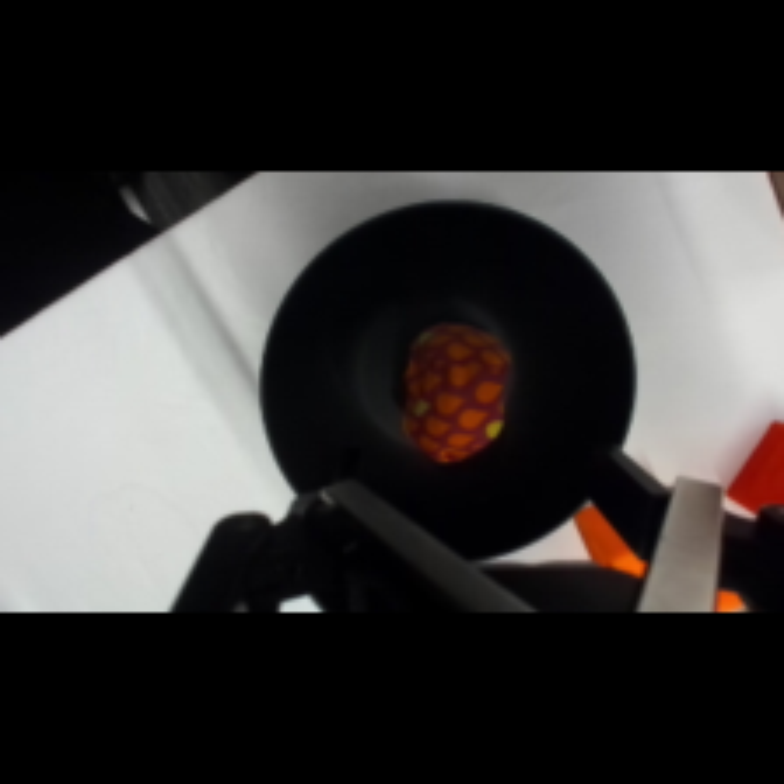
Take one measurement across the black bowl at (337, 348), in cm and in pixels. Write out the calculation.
Real size: about 17.0 cm
Edge pixels: (285, 305), (625, 436)
Apparent size = sqrt((625 - 285)^2 + (436 - 305)^2) = 364 px
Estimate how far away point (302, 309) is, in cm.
20.6
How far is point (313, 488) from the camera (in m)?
0.219
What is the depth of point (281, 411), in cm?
21.2
